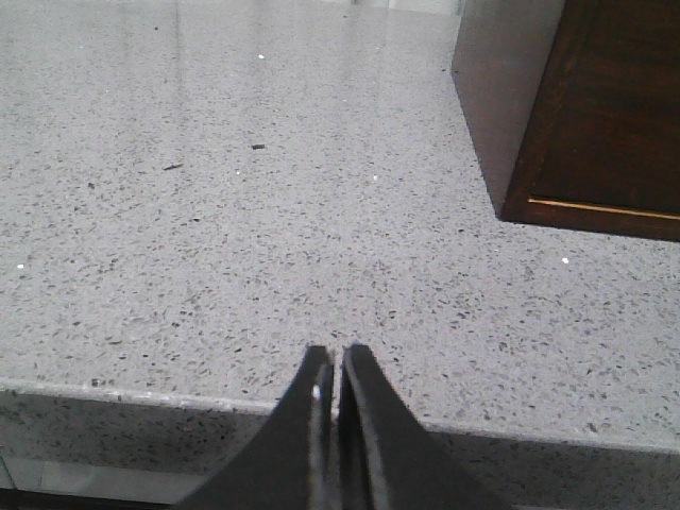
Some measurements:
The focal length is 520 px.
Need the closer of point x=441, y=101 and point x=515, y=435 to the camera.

Point x=515, y=435.

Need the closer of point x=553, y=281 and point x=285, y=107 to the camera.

Point x=553, y=281.

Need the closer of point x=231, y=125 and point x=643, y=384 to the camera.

Point x=643, y=384.

